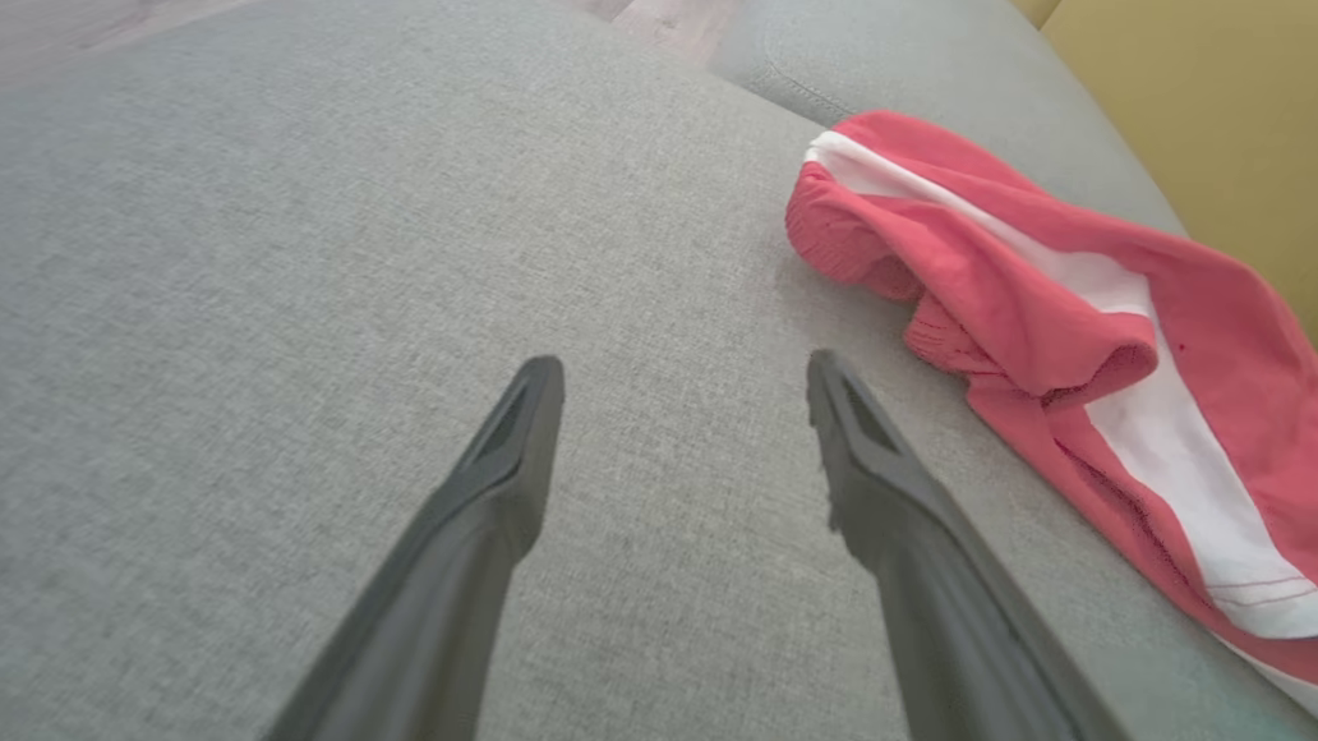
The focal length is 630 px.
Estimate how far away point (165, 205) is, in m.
0.19
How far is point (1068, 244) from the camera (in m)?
0.23
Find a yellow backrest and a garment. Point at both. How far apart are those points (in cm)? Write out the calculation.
Yellow backrest: pixel (1286, 63), depth ≈ 70.9 cm
Garment: pixel (1127, 346), depth ≈ 21.4 cm
Difference in the image plane ≈ 65.0 cm
Depth difference = 70.9 − 21.4 = 49.5 cm
Distance = √(difference in the image plane² + depth difference²) = √(65.0² + 49.5²) = 81.7 cm
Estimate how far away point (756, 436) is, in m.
0.20
